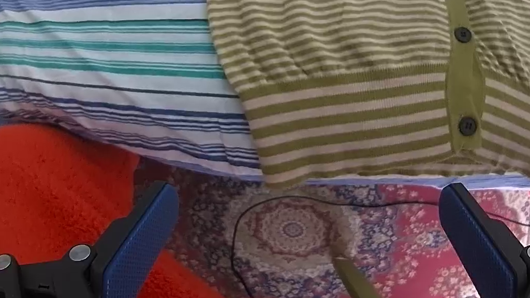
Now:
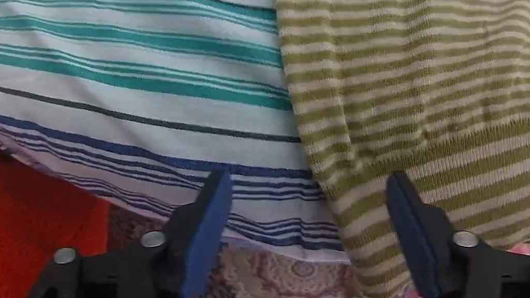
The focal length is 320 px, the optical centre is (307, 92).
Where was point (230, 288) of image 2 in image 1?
[231, 248]
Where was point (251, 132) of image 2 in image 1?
[194, 87]
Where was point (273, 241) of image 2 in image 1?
[208, 157]
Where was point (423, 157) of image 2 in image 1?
[291, 97]
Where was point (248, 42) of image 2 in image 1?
[191, 39]
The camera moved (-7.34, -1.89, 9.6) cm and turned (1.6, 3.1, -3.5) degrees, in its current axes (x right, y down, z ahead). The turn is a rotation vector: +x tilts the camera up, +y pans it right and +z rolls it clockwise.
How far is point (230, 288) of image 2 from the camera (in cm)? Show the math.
Match in image 1: (231, 248)
Lens distortion: too large to triangulate
Depth ≈ 48.0 cm
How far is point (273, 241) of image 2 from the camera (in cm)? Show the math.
Match in image 1: (208, 157)
Lens distortion: too large to triangulate
Depth ≈ 14.2 cm
